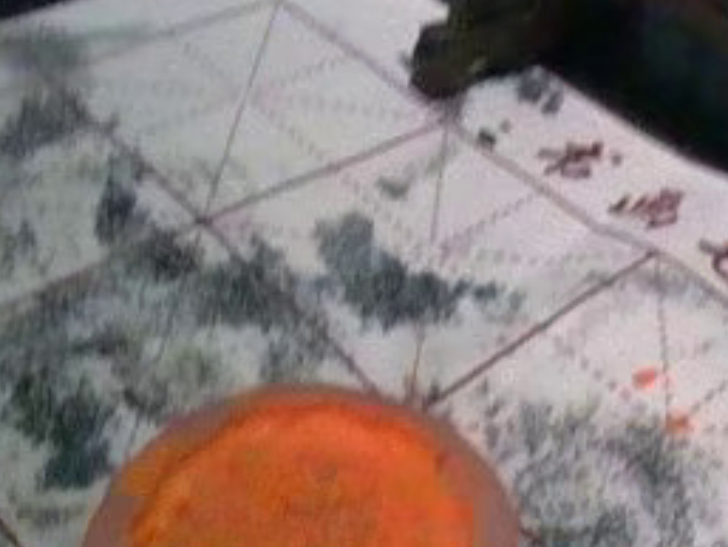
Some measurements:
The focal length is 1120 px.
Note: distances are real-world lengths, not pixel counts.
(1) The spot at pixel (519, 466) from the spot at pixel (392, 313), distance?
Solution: About 0.066m.
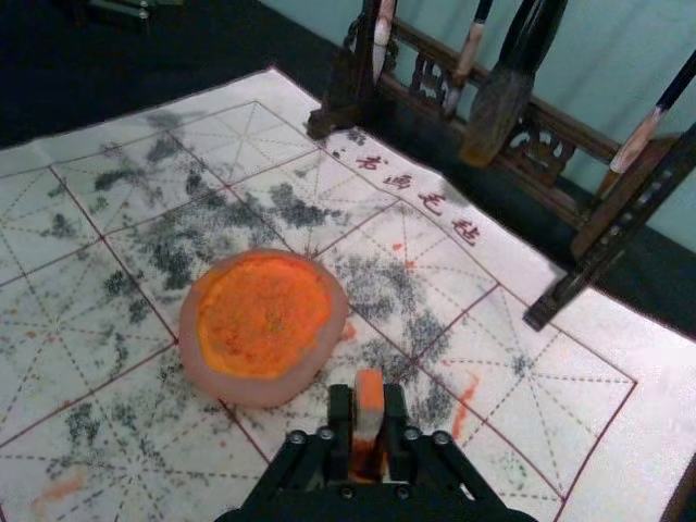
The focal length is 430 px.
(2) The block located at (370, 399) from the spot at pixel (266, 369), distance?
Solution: About 0.100m.
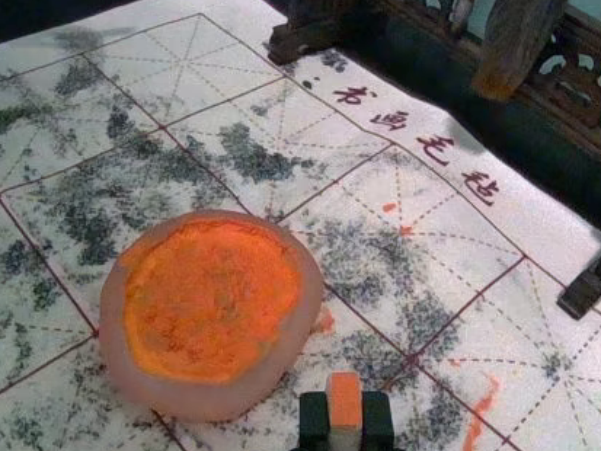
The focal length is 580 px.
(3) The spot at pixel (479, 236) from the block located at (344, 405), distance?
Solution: About 0.181m.
